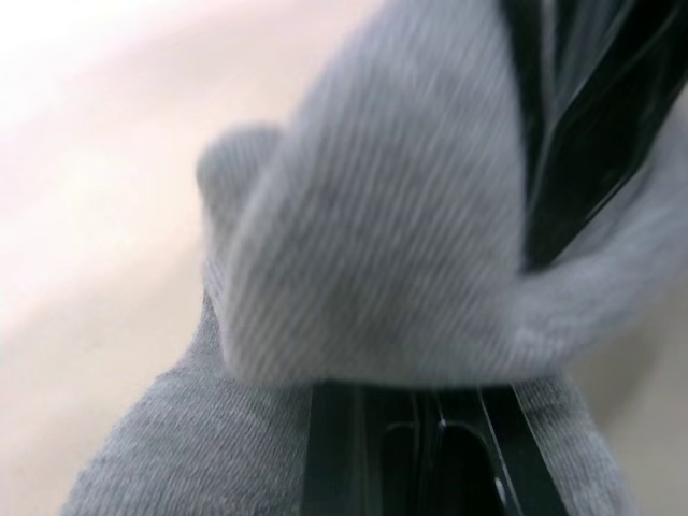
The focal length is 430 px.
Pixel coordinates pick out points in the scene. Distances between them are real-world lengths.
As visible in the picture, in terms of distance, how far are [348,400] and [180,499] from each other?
0.094 ft

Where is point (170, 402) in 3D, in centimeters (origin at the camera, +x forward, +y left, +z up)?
(7.2, 3.0, -2.5)

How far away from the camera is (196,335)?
0.094 m

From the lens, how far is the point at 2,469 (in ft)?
0.352

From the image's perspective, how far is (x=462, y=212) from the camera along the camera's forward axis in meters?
0.061

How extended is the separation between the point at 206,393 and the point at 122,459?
0.016 meters

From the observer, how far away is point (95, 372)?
11.8 centimetres

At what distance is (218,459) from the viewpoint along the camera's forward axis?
6.7cm

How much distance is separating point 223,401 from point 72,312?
0.282ft

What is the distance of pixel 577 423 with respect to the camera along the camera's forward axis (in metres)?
0.070

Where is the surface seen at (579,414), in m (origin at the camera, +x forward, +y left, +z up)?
(0.071, -0.041, -0.027)

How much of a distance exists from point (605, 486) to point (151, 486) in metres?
0.070

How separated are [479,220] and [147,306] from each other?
10.4cm

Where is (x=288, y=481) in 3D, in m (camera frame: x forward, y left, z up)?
(0.067, 0.009, -0.036)

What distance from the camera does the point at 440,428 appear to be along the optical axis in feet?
0.196

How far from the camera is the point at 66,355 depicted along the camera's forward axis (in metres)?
0.122

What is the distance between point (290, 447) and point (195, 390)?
0.79 inches

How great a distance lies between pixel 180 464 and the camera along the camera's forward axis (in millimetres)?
65
